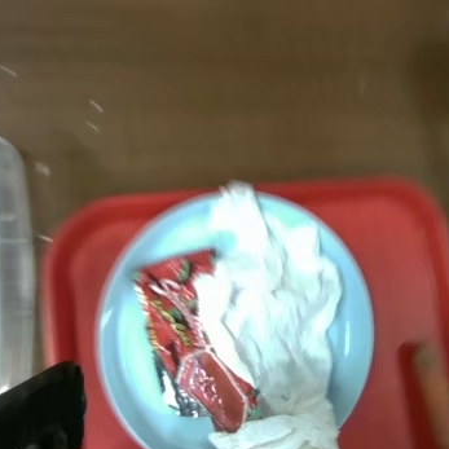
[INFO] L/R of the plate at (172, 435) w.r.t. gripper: left
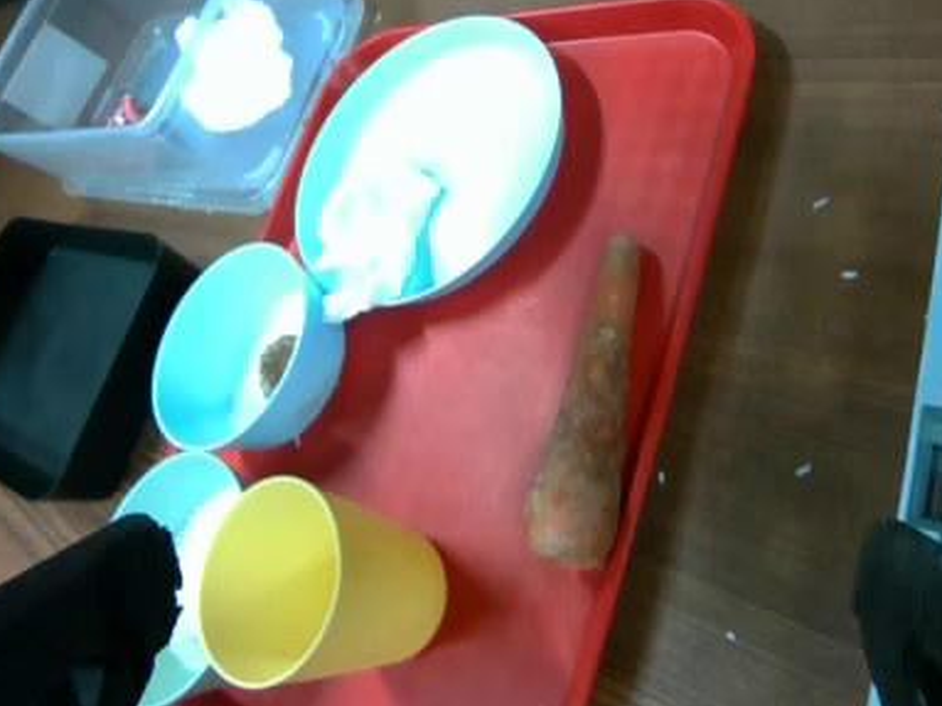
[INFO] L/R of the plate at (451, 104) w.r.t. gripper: left
